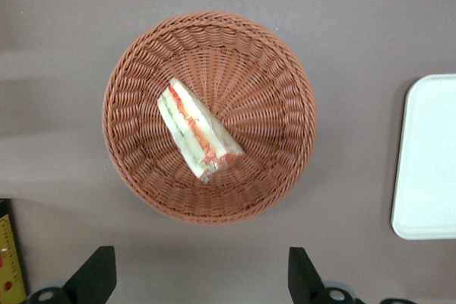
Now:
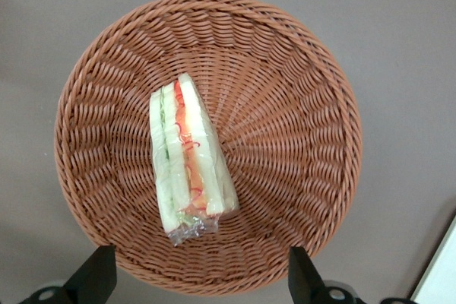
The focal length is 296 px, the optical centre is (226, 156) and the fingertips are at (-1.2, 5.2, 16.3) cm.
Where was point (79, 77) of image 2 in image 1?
[109, 108]
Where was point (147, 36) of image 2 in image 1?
[139, 64]
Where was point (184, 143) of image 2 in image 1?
[189, 122]
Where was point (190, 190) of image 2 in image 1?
[203, 148]
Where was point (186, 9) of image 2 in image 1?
[157, 37]
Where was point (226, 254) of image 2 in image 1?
[250, 188]
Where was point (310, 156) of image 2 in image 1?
[280, 99]
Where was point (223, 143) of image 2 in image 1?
[216, 114]
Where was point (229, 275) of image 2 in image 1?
[256, 200]
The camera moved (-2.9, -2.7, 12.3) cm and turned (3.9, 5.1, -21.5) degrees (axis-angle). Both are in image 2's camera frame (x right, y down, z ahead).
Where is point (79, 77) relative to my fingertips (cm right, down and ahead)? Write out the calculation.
Same point in image 1: (109, 108)
Lens distortion: small
Without the rotation = (109, 108) rotated by (-3.9, -5.1, 21.5) degrees = (103, 81)
Parallax in x = 103 - 79 = 24 px
Pixels from centre = 103 - 226 = -123 px
Depth = (focal length · move right - pixels from centre · move ahead) / parallax = (296 · (-2.9) - (-123) · 12.3) / 24 = (-858.4 - (-1512.9)) / 24 = 654.5 / 24 = 27.3 cm
Right of the camera ≈ -13.6 cm
Down from the camera ≈ -7.4 cm
From the fingertips = (right, down, depth) - fingertips = (-13.6, -7.4, 27.3) - (-1.2, 5.2, 16.3) = (-12.4, -12.6, 11.0) cm
Between the fingers? no
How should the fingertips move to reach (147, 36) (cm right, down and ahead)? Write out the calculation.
Same point in image 1: (139, 64)
Lens distortion: small
Without the rotation = (139, 64) rotated by (-3.9, -5.1, 21.5) degrees = (149, 53)
Parallax in y = 53 - 36 = 17 px
Pixels from centre = 53 - 156 = -103 px
Depth = (focal length · move down - pixels from centre · move ahead) / parallax = (296 · (-2.7) - (-103) · 12.3) / 17 = (-799.2 - (-1266.9)) / 17 = 467.7 / 17 = 27.5 cm
Right of the camera = (x - centre x) · depth / focal length = (147 - 226) · 27.5 / 296 = -7.3 cm
Down from the camera = (y - centre y) · depth / focal length = (36 - 156) · 27.5 / 296 = -11.1 cm
From the fingertips = (right, down, depth) - fingertips = (-7.3, -11.1, 27.5) - (-1.2, 5.2, 16.3) = (-6.1, -16.3, 11.2) cm
Between the fingers? no
